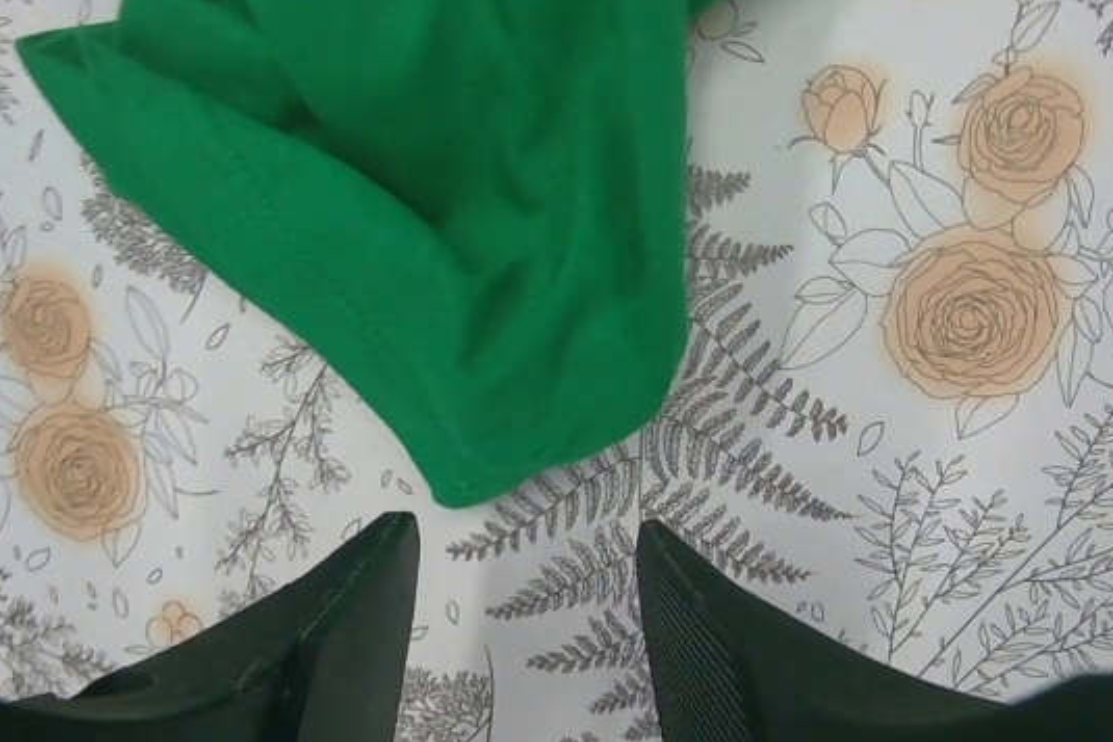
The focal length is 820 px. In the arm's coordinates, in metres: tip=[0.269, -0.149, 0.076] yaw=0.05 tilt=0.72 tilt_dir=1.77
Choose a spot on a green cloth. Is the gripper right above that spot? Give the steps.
Green cloth: at (408, 131)
Going straight down, the gripper lands at: (554, 466)
Gap right in the image ≈ -0.031 m
Gap up in the image ≈ 0.079 m
Image right, in the arm's axes = (cos(yaw), sin(yaw)) = (cos(0.05), sin(0.05)) = (0.999, 0.050)
Image up, in the arm's axes = (-sin(yaw), cos(yaw)) = (-0.050, 0.999)
Move = gap right × image right + gap up × image up = -0.031 × (0.999, 0.050) + 0.079 × (-0.050, 0.999) = (-0.035, 0.077) m
New position = tip + move = (0.269, -0.149) + (-0.035, 0.077) = (0.234, -0.072) m
Distance to move = √((-0.035)² + 0.077²) = 0.085 m
Lined up (within 0.02 m)? 0.085 ≥ 0.02, so no
